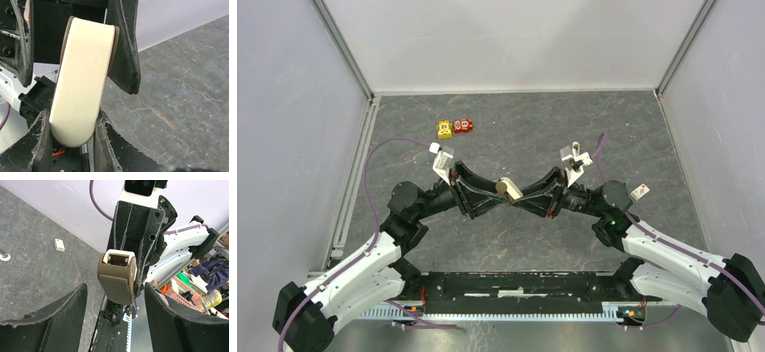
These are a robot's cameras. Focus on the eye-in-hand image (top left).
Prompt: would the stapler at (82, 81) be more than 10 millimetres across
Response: yep

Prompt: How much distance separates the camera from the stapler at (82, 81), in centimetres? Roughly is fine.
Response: 13 centimetres

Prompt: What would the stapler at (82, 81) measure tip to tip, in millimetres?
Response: 61 millimetres

